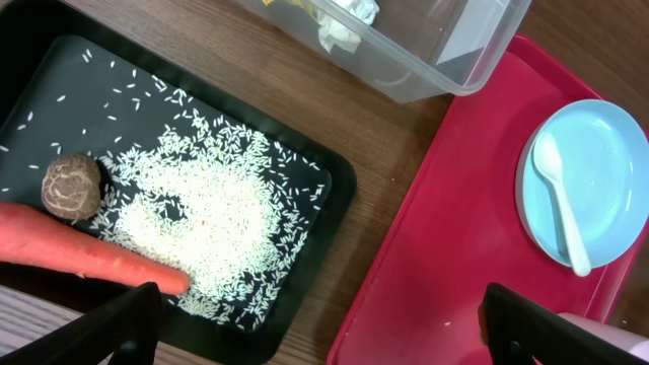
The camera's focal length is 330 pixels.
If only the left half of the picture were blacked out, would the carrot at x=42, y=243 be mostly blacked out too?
yes

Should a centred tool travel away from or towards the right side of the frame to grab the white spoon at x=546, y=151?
towards

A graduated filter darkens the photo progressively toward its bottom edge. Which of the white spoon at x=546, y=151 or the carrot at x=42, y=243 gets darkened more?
the carrot

